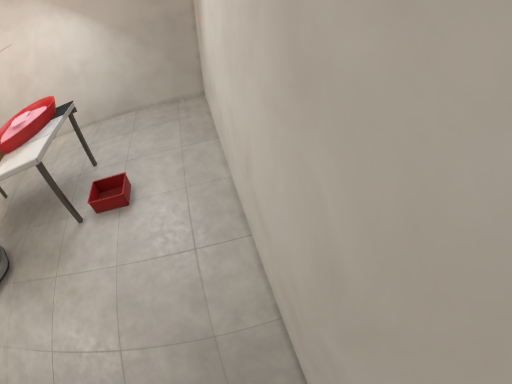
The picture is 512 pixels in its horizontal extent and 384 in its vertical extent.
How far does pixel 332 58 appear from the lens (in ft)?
0.973

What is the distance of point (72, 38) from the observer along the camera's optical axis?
191.7 centimetres

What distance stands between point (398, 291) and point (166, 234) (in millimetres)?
1604

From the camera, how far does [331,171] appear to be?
0.395 m

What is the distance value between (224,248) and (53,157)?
2.769m

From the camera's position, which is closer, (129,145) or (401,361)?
(401,361)

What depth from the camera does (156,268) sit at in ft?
4.728

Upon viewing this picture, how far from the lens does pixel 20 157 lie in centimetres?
113.5

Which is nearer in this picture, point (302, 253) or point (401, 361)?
point (401, 361)

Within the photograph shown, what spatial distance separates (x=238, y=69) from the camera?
0.870 meters

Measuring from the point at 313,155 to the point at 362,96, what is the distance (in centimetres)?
19.2

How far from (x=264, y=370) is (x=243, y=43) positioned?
148.6 centimetres

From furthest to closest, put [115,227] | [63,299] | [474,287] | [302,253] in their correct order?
[115,227]
[63,299]
[302,253]
[474,287]

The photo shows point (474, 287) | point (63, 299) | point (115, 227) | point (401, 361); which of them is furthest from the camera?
point (115, 227)

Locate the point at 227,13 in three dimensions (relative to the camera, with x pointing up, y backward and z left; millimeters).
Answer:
(747, -805, 119)

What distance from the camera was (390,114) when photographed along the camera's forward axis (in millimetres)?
227

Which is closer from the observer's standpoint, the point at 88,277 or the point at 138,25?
the point at 88,277

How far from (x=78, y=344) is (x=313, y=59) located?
1854 mm

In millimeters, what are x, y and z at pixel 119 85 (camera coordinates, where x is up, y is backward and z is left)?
(1431, -2638, 1834)

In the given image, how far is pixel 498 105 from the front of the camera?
10.2cm

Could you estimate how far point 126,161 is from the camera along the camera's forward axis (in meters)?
2.209

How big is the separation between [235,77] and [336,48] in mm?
770

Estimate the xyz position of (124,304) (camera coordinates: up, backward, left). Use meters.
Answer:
(-0.718, -1.254, 0.840)
